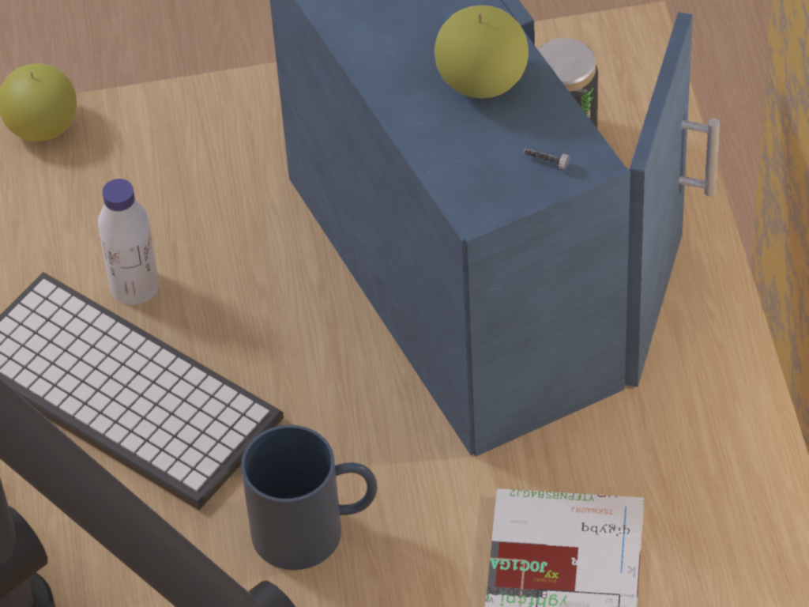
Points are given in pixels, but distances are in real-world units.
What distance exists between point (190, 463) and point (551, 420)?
1.130 feet

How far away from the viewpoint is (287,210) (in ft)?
10.27

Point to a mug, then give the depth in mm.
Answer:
[297,495], 2912 mm

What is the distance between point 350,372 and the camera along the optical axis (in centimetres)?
300.3

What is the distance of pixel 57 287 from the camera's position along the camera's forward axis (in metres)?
3.06

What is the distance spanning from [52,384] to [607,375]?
533 millimetres

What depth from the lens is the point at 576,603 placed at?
282.1 centimetres

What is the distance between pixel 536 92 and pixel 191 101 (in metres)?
0.56

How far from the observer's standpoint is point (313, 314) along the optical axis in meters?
3.05

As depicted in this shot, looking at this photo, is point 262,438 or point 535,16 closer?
point 262,438

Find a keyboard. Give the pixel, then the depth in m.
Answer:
[128,391], 2.979 m

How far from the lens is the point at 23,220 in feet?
10.29

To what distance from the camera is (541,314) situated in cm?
281.8

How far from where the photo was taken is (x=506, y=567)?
9.342 ft

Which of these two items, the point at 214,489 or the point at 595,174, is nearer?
the point at 595,174

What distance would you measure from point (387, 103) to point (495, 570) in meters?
0.44

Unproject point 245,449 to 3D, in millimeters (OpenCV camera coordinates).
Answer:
(-144, 132, 2815)

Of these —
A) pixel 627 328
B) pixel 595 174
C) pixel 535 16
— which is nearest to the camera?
pixel 595 174

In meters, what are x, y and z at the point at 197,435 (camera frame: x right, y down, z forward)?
(-0.196, 0.125, 2.944)
